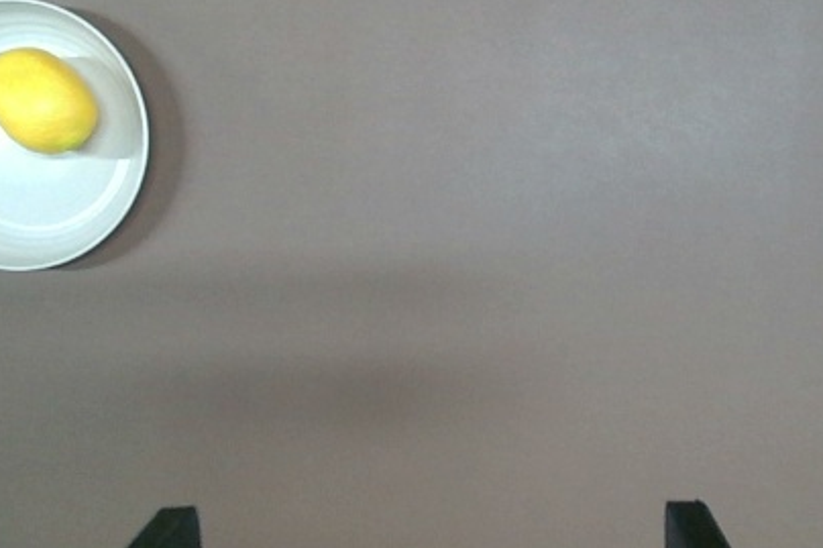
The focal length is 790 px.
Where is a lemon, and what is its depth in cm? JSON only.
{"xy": [37, 96], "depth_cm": 53.3}
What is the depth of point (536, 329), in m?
0.598
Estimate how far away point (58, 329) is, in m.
0.605
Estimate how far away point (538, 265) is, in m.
0.595
